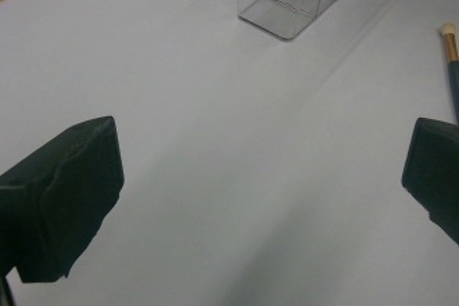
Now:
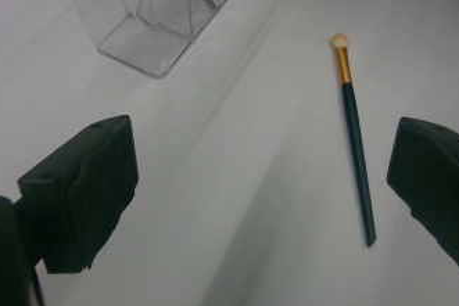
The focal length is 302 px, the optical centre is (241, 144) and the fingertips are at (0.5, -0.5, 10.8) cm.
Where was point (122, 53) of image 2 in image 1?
[259, 20]
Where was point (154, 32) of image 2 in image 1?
[285, 9]
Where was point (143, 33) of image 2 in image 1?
[276, 9]
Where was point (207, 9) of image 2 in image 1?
out of view
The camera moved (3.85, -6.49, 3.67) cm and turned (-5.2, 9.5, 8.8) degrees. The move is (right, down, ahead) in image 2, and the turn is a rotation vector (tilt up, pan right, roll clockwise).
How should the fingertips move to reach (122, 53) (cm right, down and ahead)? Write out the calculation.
Match in image 1: (259, 20)
Lens distortion: small
Corrected for the turn = (259, 20) rotated by (5.2, -9.5, -8.8) degrees = (186, -12)
Shift in y = -12 - 53 = -65 px
Pixels from centre = -12 - 144 = -156 px
Depth = (focal length × move down - pixels from centre × move ahead) / shift = (302 × (-6.49) - (-156) × 3.67) / (-65) = (-1959.98 - (-572.52)) / (-65) = -1387.46 / (-65) = 21.3 cm
Right of the camera = (x - centre x) × depth / focal length = (122 - 241) × 21.3 / 302 = -8.4 cm
Down from the camera = (y - centre y) × depth / focal length = (53 - 144) × 21.3 / 302 = -6.4 cm
Offset = (right, down, depth) - fingertips = (-8.4, -6.4, 21.3) - (0.5, -0.5, 10.8) = (-8.9, -5.9, 10.5) cm
Between the fingers? no
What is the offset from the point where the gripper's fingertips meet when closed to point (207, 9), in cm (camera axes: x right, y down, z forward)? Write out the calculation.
Match in image 1: out of view, so can't triangulate
Depth by eye ≈ 22.5 cm
Right of the camera ≈ -2.6 cm
Down from the camera ≈ -10.2 cm
Offset = (right, down, depth) - fingertips = (-2.6, -10.2, 22.5) - (0.5, -0.5, 10.8) = (-3.1, -9.7, 11.7) cm
Between the fingers? no
